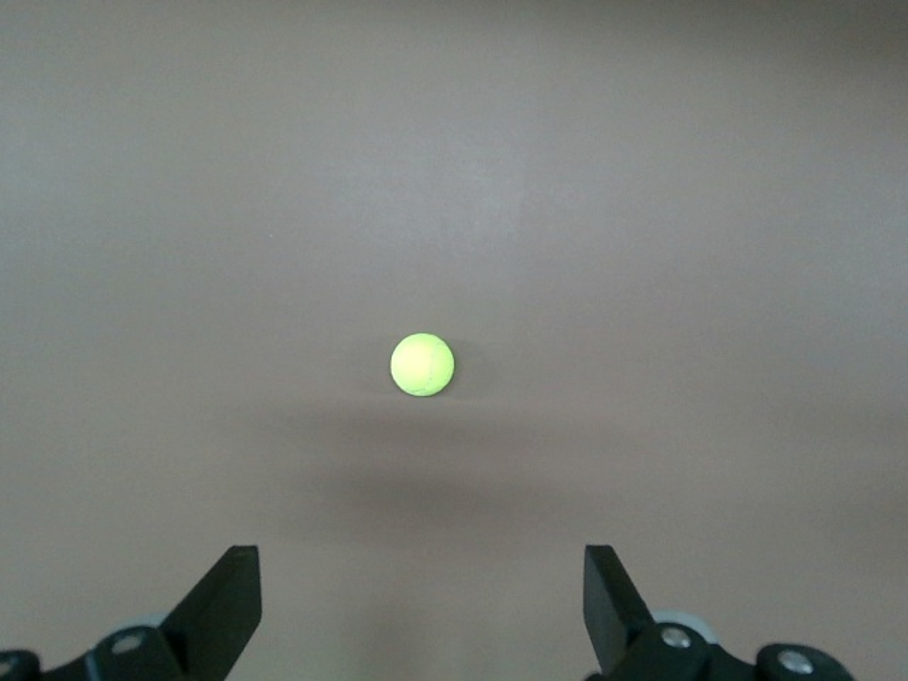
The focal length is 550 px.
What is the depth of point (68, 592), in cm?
64.4
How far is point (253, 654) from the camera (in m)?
0.650
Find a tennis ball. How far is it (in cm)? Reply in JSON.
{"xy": [420, 358], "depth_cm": 56.1}
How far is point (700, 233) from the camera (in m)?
0.598
